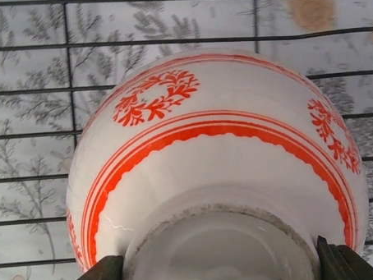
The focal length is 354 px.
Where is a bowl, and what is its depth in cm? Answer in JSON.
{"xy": [217, 187], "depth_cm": 8.6}
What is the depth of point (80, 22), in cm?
23.5
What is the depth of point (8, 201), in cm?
23.9
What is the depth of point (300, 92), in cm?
11.0
